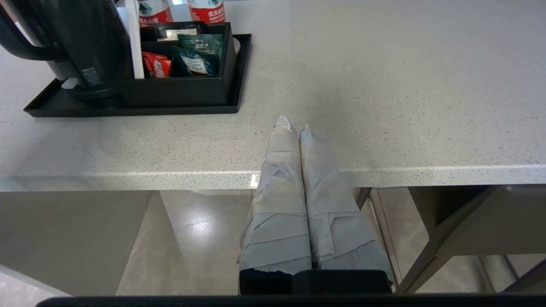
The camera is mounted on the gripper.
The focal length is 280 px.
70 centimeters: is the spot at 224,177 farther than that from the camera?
nope
